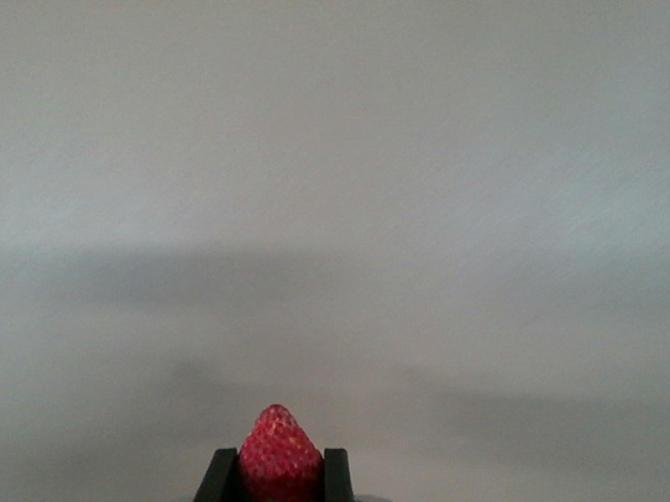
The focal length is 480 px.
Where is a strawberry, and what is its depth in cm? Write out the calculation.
Location: (279, 464)
Edge pixels: (237, 469), (323, 469)
Size in the image = 323 - 237 = 86 px
Physical size ≈ 2.7 cm
Depth = focal length · physical size / size in the image = 480 · 2.7 / 86 = 15.1 cm
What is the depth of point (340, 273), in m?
0.249
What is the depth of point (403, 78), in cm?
23.4
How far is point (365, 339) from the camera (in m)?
0.251
